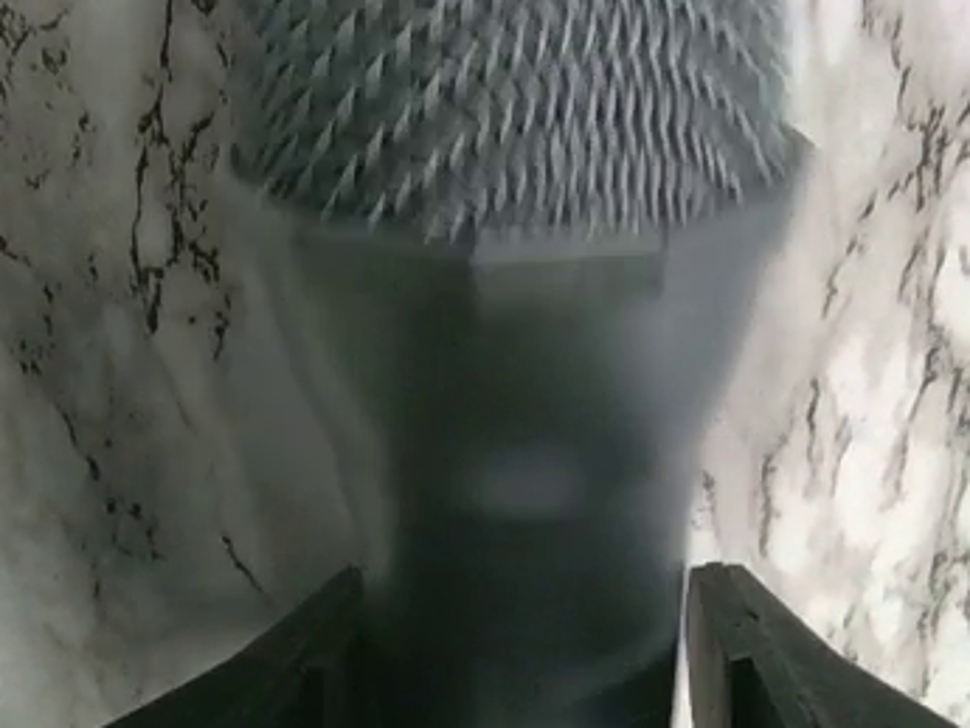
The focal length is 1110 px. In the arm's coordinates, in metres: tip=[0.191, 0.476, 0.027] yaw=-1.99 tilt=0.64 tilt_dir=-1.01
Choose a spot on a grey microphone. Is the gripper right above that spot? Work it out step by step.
Grey microphone: at (518, 156)
Where the gripper would land: (541, 587)
Error right in the picture ≈ -0.013 m
Error up in the picture ≈ 0.060 m
Picture right, in the arm's axes = (cos(yaw), sin(yaw)) = (cos(-1.99), sin(-1.99)) = (-0.407, -0.913)
Picture up, in the arm's axes = (-sin(yaw), cos(yaw)) = (0.913, -0.407)
Move = error right * picture right + error up * picture up = -0.013 * (-0.407, -0.913) + 0.060 * (0.913, -0.407) = (0.060, -0.013) m
Target = tip + move = (0.191, 0.476) + (0.060, -0.013) = (0.251, 0.463) m
Distance to move = sqrt(0.060^2 + (-0.013)^2) = 0.061 m
Lined up (within 0.02 m)? 0.061 >= 0.02, so no
